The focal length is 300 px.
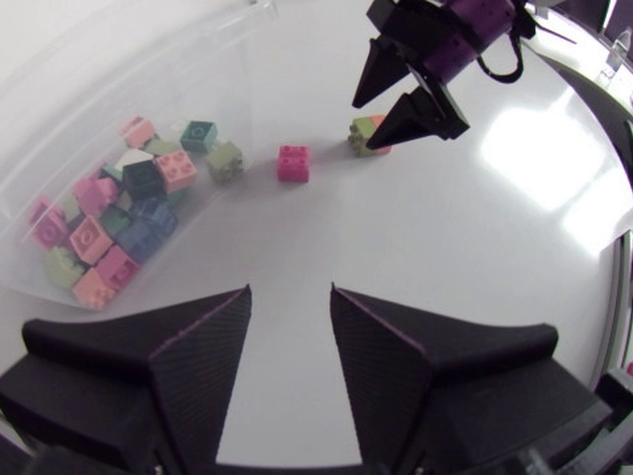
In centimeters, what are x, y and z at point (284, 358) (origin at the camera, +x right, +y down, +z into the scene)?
(-2.4, 9.8, 22.7)

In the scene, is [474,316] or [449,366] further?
[474,316]

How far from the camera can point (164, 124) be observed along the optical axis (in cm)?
15.2

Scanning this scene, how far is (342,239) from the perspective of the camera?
0.902 ft

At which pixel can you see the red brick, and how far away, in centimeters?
(294,161), 28.7 centimeters

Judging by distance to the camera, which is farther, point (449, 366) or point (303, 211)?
point (303, 211)

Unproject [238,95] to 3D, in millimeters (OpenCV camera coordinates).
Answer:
(-56, -103, 195)

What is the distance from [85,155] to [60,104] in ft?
1.52

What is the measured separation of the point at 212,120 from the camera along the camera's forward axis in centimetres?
19.4

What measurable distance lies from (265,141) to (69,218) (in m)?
0.23

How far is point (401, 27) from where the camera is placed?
0.18 metres

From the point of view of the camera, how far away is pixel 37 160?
0.09 m

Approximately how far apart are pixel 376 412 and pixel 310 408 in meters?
0.17

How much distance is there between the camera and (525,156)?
346mm

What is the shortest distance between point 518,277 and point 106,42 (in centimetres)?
71.8

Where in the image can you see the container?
[25,132]

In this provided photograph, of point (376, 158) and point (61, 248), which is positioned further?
point (376, 158)

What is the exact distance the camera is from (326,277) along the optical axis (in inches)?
10.18

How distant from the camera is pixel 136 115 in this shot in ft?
0.41
